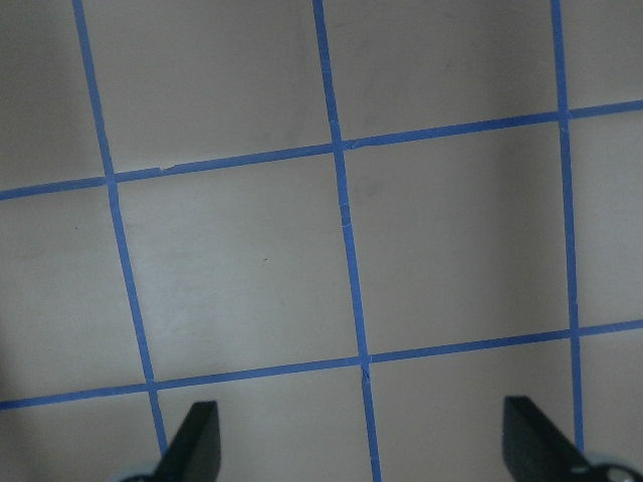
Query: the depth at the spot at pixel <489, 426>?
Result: 21.4 inches
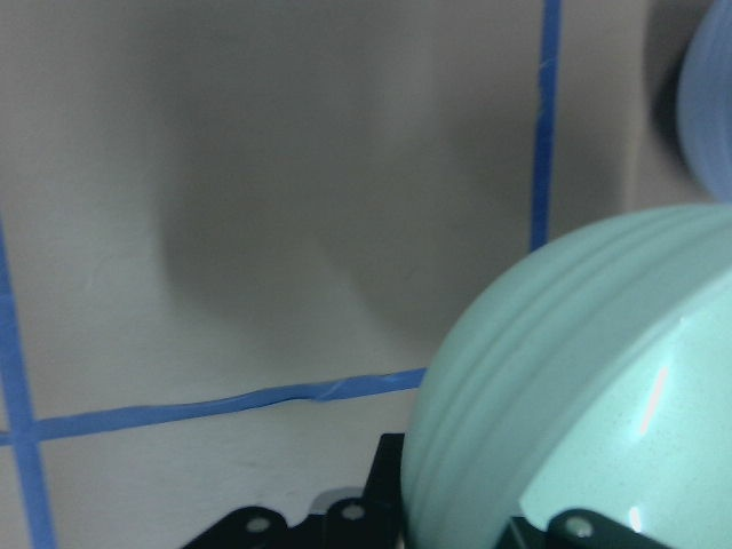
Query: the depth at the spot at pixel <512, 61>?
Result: 9.6 inches
